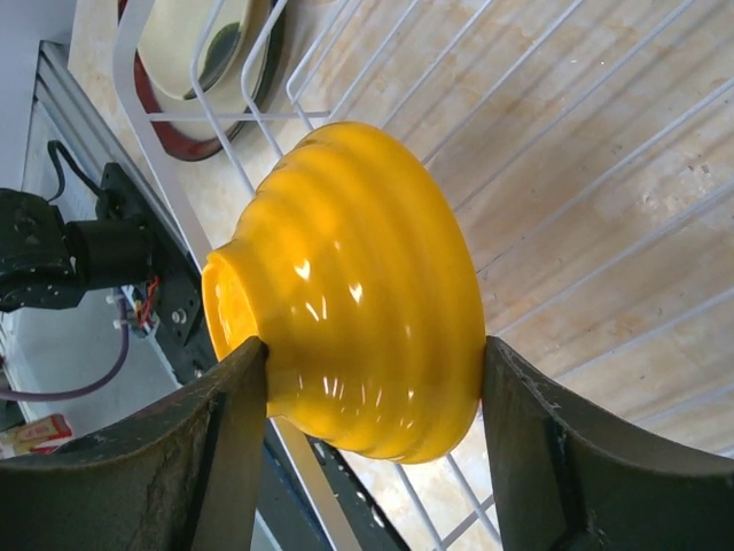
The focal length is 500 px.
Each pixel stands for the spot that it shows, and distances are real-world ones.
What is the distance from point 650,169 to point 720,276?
0.167ft

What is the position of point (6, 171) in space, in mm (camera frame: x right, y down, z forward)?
(-476, -137, 676)

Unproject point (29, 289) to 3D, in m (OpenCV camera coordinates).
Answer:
(-0.253, 0.011, 0.383)

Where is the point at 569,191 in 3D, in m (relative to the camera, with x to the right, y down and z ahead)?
(0.093, -0.039, 0.222)

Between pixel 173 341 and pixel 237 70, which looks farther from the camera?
pixel 173 341

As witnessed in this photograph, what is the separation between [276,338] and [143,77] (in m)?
0.382

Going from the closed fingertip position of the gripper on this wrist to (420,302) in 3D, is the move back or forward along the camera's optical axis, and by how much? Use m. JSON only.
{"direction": "back", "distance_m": 0.019}

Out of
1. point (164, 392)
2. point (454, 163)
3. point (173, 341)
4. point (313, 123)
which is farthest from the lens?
point (164, 392)

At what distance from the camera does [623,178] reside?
0.206 meters

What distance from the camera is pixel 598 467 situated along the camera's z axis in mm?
65

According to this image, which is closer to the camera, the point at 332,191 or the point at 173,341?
the point at 332,191

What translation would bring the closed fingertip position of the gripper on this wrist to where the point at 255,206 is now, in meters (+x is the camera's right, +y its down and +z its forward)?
(-0.039, -0.043, 0.007)

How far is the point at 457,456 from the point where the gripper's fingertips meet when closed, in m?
0.167

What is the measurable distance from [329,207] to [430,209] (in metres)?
0.028

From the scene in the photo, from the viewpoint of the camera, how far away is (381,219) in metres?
0.133

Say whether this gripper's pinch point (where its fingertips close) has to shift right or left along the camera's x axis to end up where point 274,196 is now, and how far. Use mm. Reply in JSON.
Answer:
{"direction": "left", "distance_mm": 31}

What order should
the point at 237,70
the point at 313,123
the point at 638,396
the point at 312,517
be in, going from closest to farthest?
the point at 638,396 → the point at 313,123 → the point at 237,70 → the point at 312,517

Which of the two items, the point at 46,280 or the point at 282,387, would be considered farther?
the point at 46,280

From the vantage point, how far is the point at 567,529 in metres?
0.076

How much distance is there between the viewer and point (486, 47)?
23.8 centimetres

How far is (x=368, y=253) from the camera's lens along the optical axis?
13.1cm

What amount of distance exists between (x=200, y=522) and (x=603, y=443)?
0.220 ft

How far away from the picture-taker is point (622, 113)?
203mm

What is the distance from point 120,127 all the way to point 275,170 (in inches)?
16.21

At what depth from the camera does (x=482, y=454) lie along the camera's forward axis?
27.3 centimetres

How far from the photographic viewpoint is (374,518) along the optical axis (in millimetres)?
337
